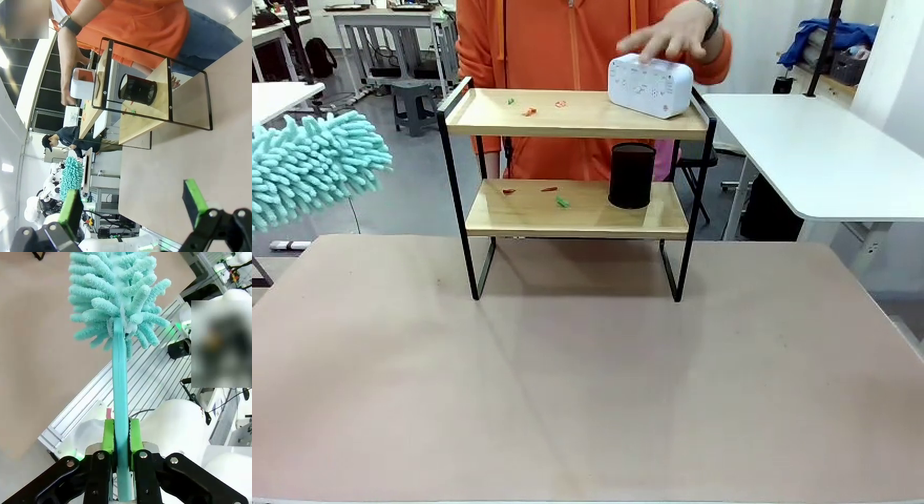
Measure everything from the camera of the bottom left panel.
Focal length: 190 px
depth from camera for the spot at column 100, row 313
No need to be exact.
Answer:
Estimated at 13 centimeters.
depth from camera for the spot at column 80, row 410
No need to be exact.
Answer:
Estimated at 62 centimeters.
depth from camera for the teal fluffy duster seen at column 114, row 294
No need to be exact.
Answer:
Estimated at 12 centimeters.
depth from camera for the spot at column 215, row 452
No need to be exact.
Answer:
Estimated at 61 centimeters.
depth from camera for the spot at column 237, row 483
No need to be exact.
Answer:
Estimated at 23 centimeters.
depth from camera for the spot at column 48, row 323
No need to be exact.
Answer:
Estimated at 45 centimeters.
